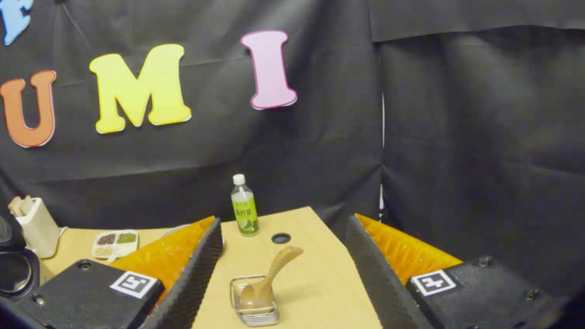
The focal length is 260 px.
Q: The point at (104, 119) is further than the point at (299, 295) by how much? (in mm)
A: 217
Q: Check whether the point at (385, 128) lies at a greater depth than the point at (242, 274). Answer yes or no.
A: Yes.
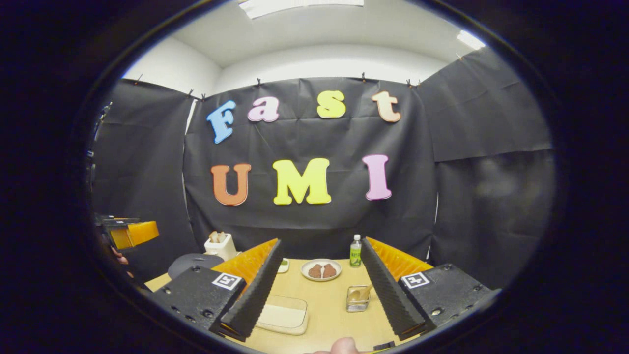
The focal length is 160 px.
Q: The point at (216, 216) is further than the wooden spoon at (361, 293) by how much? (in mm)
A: 574
